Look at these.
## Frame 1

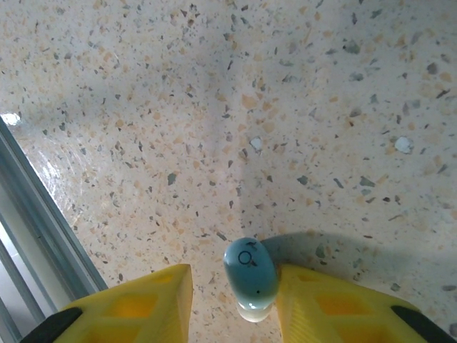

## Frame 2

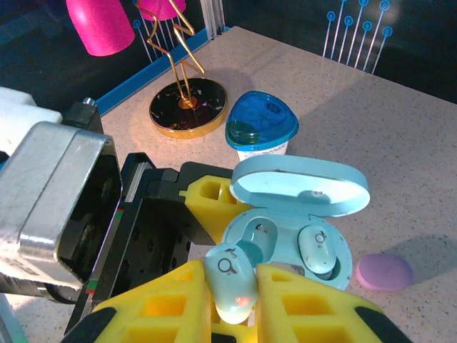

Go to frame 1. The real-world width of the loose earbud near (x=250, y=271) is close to 15 mm.
